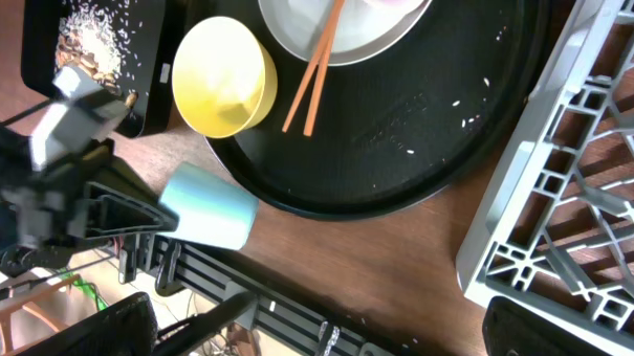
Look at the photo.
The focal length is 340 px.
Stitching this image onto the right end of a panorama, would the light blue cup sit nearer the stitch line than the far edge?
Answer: yes
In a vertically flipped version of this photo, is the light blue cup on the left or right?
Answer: left
